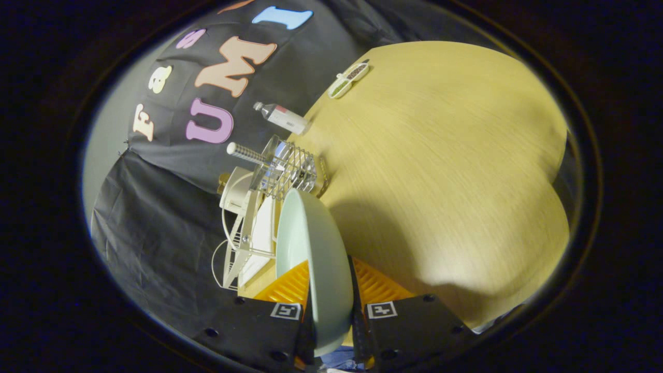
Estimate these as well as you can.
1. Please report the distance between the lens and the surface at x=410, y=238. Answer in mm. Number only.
117
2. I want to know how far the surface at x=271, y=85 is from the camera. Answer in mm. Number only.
570
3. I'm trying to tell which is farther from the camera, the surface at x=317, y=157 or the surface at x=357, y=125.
surface at x=317, y=157
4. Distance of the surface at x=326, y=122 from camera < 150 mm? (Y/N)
N
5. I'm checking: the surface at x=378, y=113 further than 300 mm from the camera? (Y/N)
N
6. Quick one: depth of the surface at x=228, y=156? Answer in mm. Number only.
848
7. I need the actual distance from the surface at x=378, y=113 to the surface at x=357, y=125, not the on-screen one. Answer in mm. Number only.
42
